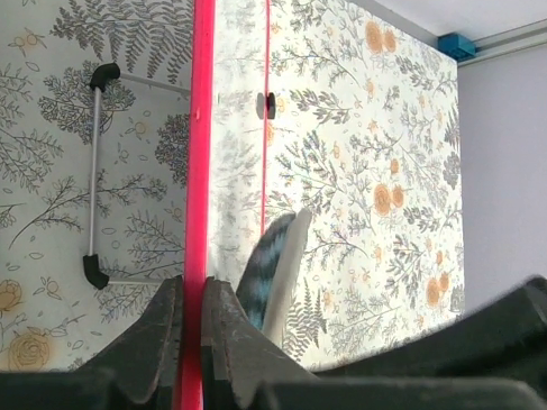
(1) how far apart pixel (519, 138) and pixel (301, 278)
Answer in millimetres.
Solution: ~512 millimetres
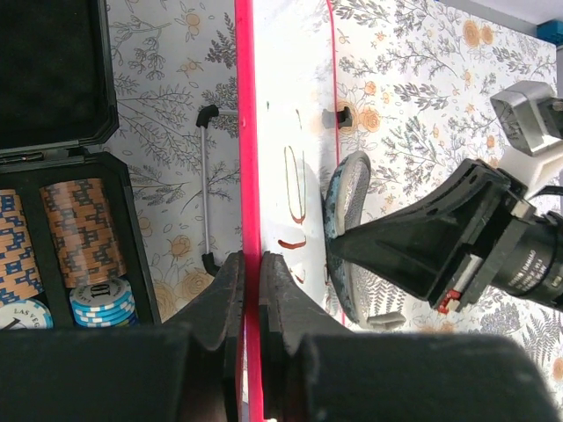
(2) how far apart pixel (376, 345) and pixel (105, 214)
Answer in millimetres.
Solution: ~248 millimetres
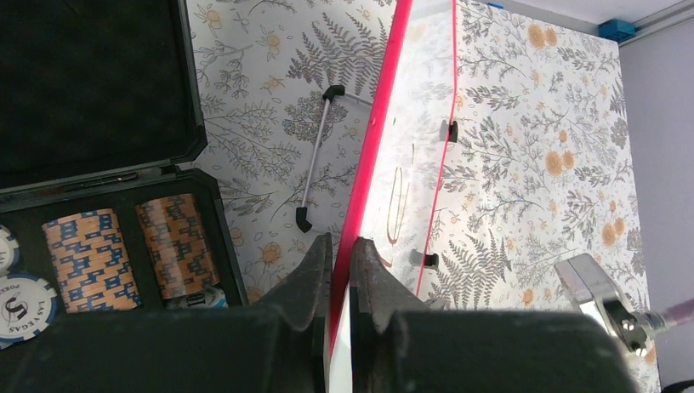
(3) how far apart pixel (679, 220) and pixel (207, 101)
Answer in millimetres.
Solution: ~834 millimetres
